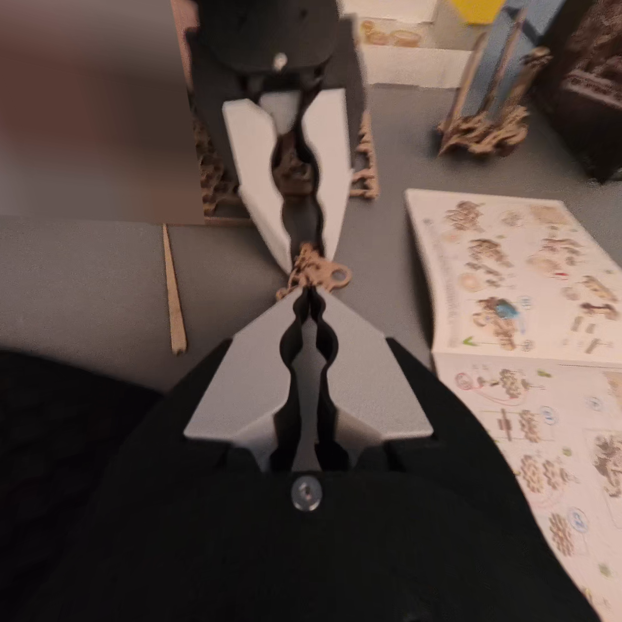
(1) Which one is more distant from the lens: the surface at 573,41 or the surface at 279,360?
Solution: the surface at 573,41
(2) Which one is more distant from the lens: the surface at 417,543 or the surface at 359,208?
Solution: the surface at 359,208
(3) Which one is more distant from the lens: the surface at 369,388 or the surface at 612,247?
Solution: the surface at 612,247
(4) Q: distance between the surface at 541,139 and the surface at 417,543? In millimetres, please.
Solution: 395mm
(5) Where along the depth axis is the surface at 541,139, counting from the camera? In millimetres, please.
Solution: 278mm
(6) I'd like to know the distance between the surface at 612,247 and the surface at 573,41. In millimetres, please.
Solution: 222mm
